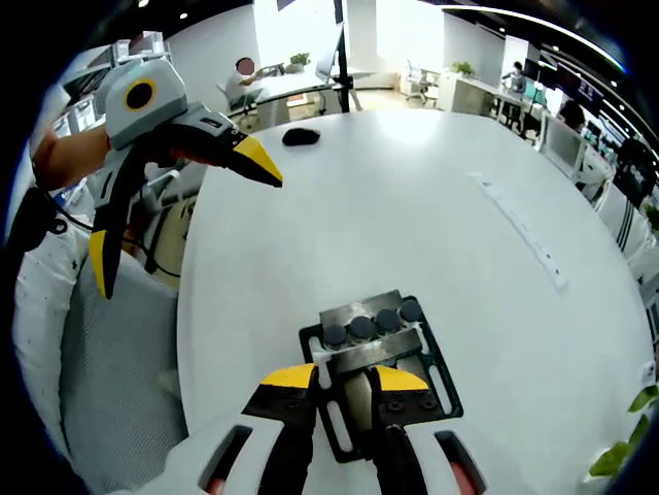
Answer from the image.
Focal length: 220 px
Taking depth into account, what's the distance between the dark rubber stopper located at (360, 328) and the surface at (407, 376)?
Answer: About 81 mm
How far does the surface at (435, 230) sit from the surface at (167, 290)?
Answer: About 414 mm
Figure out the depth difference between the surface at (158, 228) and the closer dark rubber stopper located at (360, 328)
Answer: About 1181 mm
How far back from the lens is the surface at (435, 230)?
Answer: About 299 mm
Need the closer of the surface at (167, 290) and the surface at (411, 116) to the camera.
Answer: The surface at (167, 290)
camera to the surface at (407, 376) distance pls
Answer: About 86 mm
